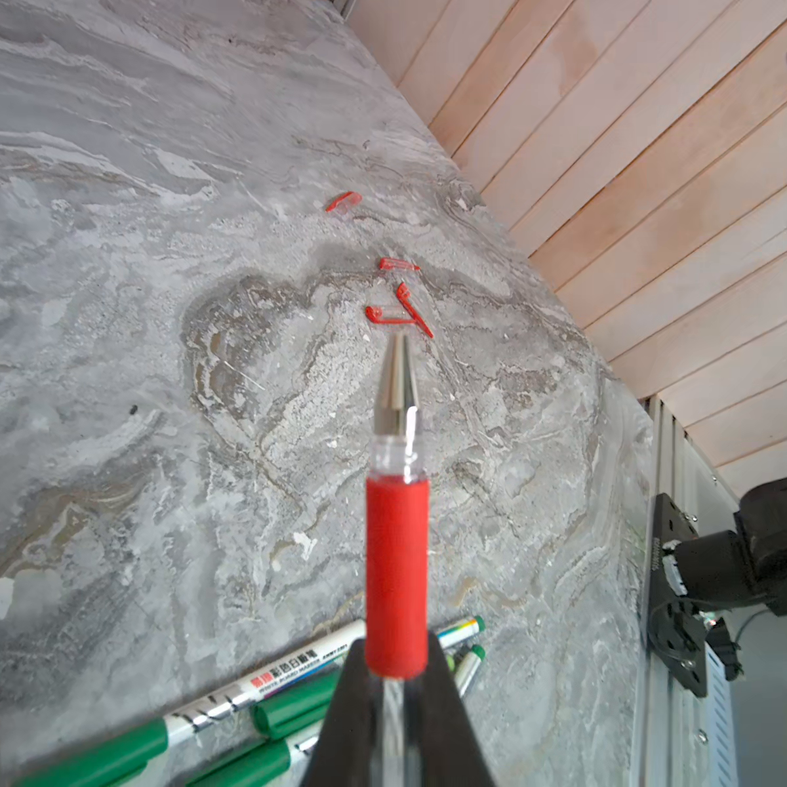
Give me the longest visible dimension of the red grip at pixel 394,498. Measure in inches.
1.2
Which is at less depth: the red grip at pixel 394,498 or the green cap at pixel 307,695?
red grip
